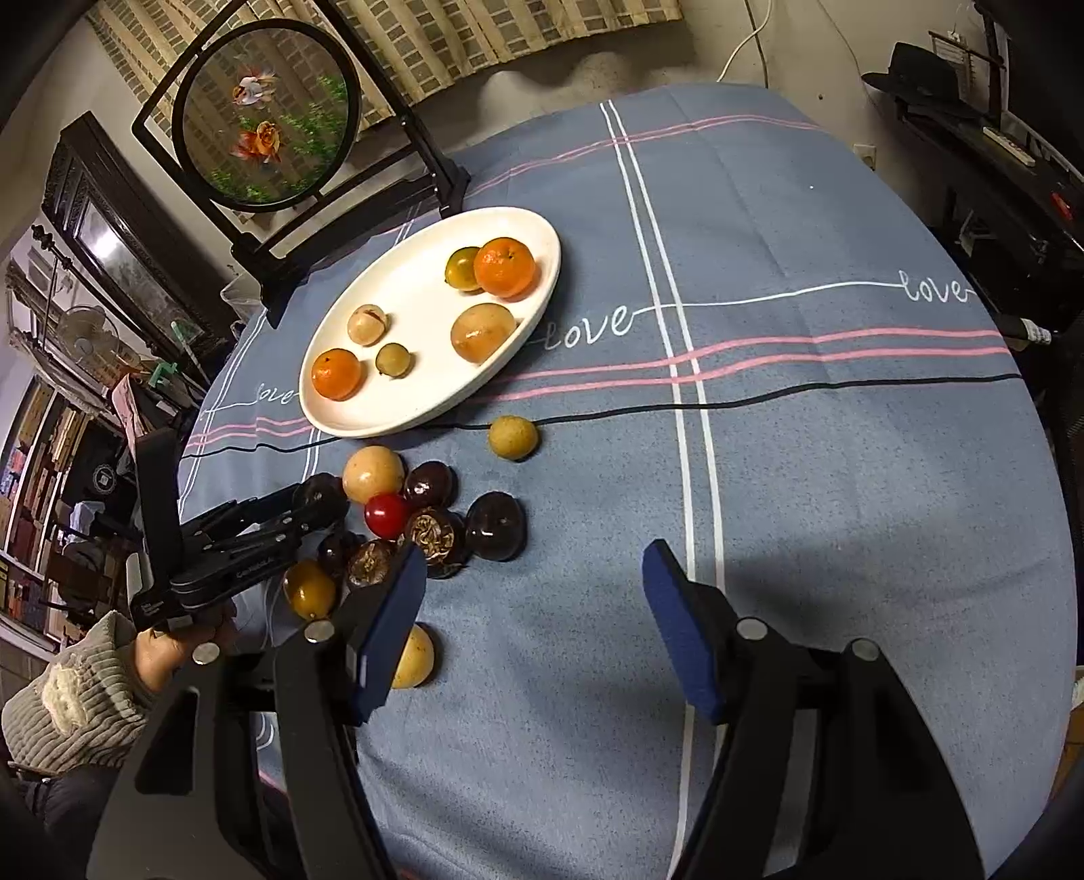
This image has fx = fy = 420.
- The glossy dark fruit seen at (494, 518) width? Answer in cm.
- In reality, the glossy dark fruit seen at (494, 518) is 3.1 cm wide.
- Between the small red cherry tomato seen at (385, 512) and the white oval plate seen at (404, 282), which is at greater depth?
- Of the pair the small red cherry tomato seen at (385, 512) and the white oval plate seen at (404, 282), the one farther out is the white oval plate.
